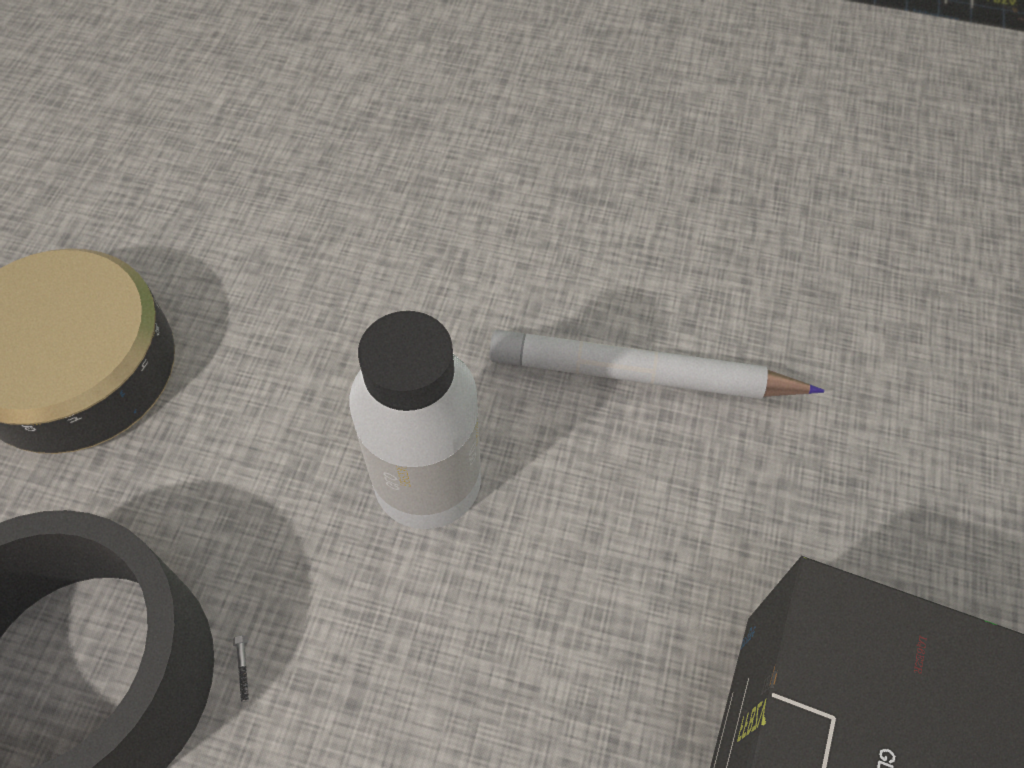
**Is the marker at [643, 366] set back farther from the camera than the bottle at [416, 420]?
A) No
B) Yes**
B

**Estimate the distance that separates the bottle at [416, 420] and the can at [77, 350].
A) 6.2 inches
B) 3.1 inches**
A

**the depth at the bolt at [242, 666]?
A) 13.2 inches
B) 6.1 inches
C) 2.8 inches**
A

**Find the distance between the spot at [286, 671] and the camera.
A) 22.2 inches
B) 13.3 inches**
B

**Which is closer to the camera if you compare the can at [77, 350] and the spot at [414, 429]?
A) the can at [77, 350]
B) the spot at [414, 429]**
B

